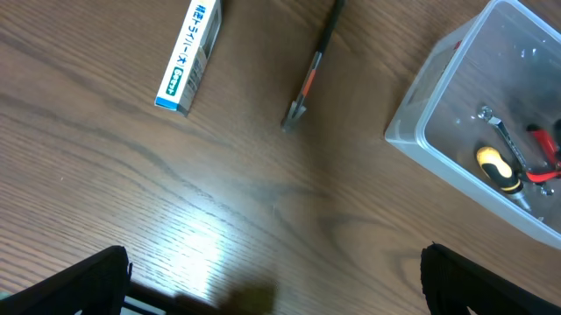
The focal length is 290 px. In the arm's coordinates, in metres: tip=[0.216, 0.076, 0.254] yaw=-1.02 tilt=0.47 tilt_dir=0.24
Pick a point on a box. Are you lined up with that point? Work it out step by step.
Box: pixel (203, 17)
Going straight down, the gripper lands at: (249, 183)
Gap right in the image ~ -0.047 m
Gap up in the image ~ 0.168 m
Image right, in the arm's axes = (cos(yaw), sin(yaw)) = (cos(-1.02), sin(-1.02)) = (0.523, -0.852)
Image up, in the arm's axes = (-sin(yaw), cos(yaw)) = (0.852, 0.523)
Move = gap right * image right + gap up * image up = -0.047 * (0.523, -0.852) + 0.168 * (0.852, 0.523) = (0.119, 0.128) m
New position = tip + move = (0.216, 0.076) + (0.119, 0.128) = (0.335, 0.204) m
Length of the move = sqrt(0.119**2 + 0.128**2) = 0.175 m
Lined up (within 0.02 m)? 0.175 >= 0.02, so no
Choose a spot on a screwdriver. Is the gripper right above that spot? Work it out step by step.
Screwdriver: pixel (497, 170)
Going straight down, the gripper lands at: (249, 183)
Gap right in the image ~ 0.333 m
Gap up in the image ~ 0.017 m
Image right, in the arm's axes = (cos(yaw), sin(yaw)) = (cos(-1.02), sin(-1.02)) = (0.523, -0.852)
Image up, in the arm's axes = (-sin(yaw), cos(yaw)) = (0.852, 0.523)
Move = gap right * image right + gap up * image up = 0.333 * (0.523, -0.852) + 0.017 * (0.852, 0.523) = (0.189, -0.275) m
New position = tip + move = (0.216, 0.076) + (0.189, -0.275) = (0.405, -0.199) m
Length of the move = sqrt(0.189**2 + (-0.275)**2) = 0.334 m
Lined up (within 0.02 m)? 0.334 >= 0.02, so no
